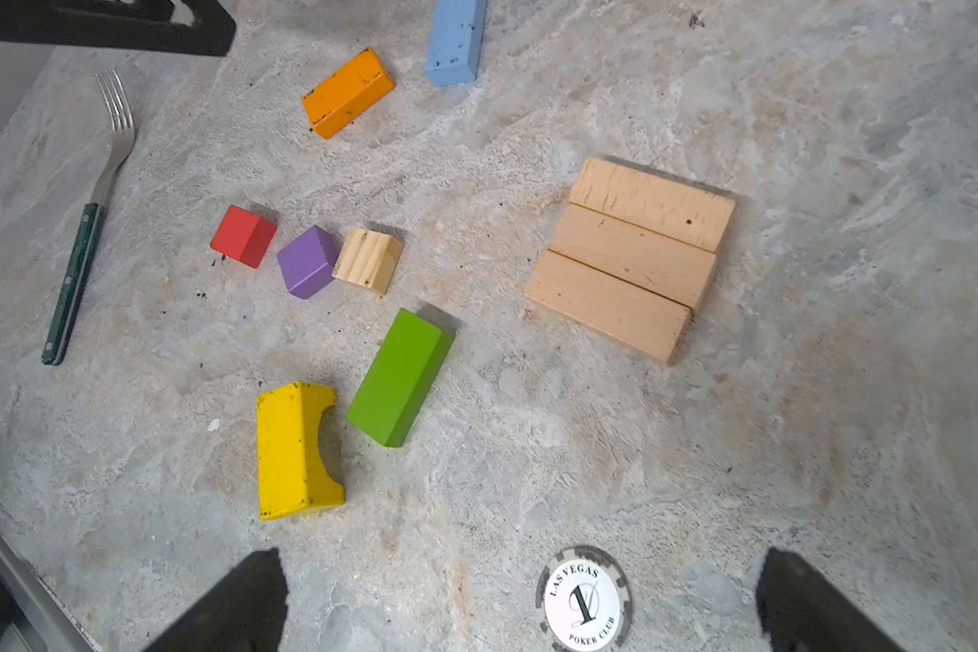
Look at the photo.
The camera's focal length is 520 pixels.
Moving the poker chip at (582, 606) horizontally to reach the red cube at (242, 235): right or left?
Answer:
left
Starting from the green bar at (400, 375), which way in the image do you go to reach the poker chip at (582, 606): up or down?
Answer:
down
As seen in the frame, should the red cube at (242, 235) be carried up or down to reach the green bar at (400, 375)?
Answer:
down
Which horizontal direction in the frame leads the red cube at (242, 235) to the green bar at (400, 375)?
Answer:
right
In this wrist-camera image, is the poker chip at (582, 606) farther from the camera than the red cube at (242, 235) or closer to it?
Answer:
closer
Is the green bar at (400, 375) too big across to fit between gripper fingers set to 2 in? Write 1 for yes and 0 for no.
Answer:
0
